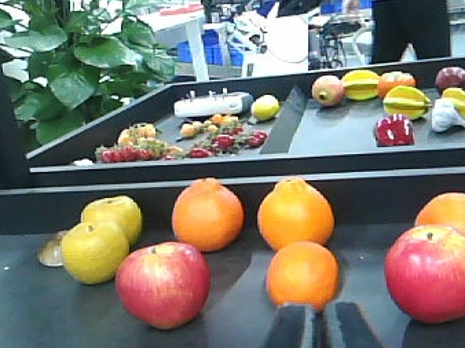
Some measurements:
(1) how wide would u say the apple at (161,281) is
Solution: 0.10 meters
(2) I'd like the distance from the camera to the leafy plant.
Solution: 2.38 meters
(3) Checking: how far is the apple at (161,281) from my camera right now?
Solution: 0.69 meters
